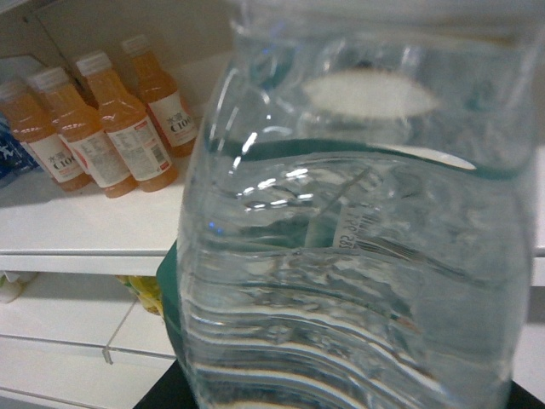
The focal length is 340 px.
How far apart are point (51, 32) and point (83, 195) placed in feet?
1.040

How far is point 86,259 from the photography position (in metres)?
0.451

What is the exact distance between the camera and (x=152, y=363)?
68.2cm

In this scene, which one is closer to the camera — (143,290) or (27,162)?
(143,290)

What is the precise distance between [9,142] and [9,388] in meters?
0.567

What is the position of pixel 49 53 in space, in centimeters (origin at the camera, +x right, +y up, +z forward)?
(-43.3, 30.1, 63.4)

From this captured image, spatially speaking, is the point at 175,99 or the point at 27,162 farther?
the point at 27,162

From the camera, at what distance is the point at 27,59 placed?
61.3 centimetres

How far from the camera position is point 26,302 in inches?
36.80

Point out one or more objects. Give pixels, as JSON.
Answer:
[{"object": "water", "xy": [358, 248]}]

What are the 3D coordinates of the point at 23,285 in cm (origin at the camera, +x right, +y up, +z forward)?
(-75.1, -21.3, 98.8)

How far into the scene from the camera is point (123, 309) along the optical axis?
31.25 inches

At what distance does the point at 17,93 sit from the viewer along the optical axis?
0.554 metres

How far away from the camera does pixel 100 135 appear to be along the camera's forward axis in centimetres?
50.1

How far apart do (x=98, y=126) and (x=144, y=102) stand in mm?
84

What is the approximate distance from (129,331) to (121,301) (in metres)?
0.108

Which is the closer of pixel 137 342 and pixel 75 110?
pixel 75 110

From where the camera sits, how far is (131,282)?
625mm
